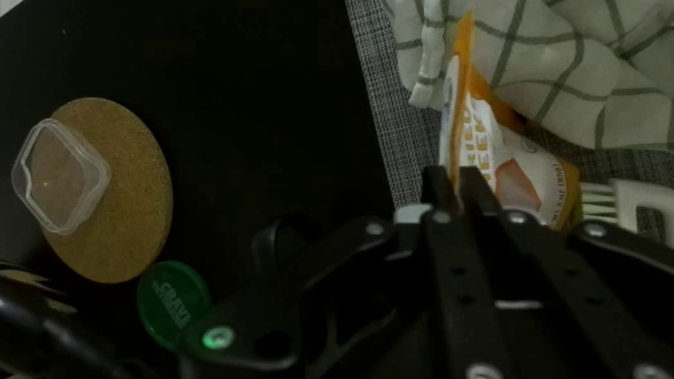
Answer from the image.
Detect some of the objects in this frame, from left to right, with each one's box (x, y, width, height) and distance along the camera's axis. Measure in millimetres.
clear plastic lid: [12, 118, 99, 117], 439 mm
round cork trivet: [44, 98, 129, 185], 451 mm
green round lid: [137, 261, 75, 90], 446 mm

